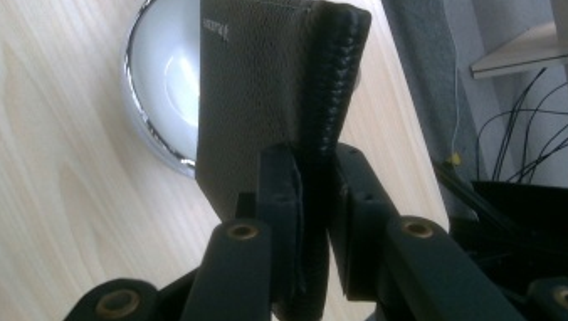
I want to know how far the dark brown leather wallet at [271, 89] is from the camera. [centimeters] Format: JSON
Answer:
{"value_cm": 11.4}
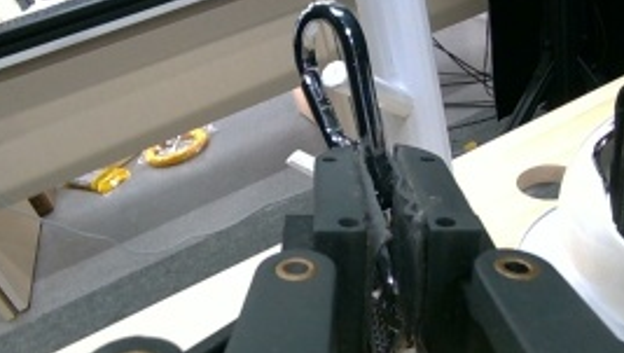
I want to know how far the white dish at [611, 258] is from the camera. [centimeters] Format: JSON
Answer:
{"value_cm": 22.2}
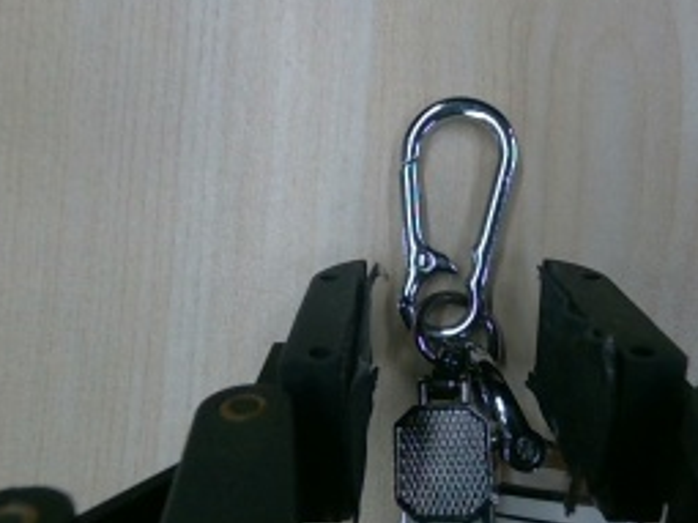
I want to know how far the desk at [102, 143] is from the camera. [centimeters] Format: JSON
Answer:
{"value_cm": 12.2}
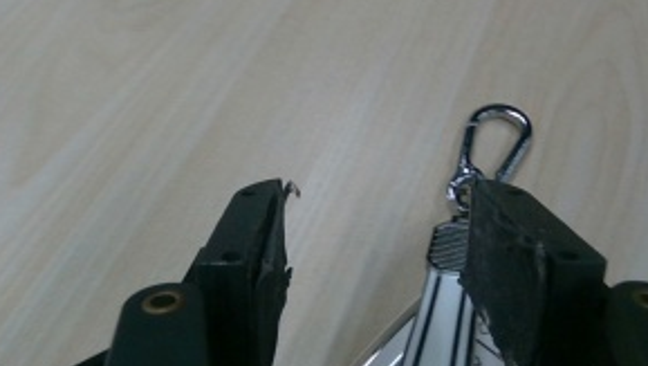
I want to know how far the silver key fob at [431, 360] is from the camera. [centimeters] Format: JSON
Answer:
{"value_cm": 12.5}
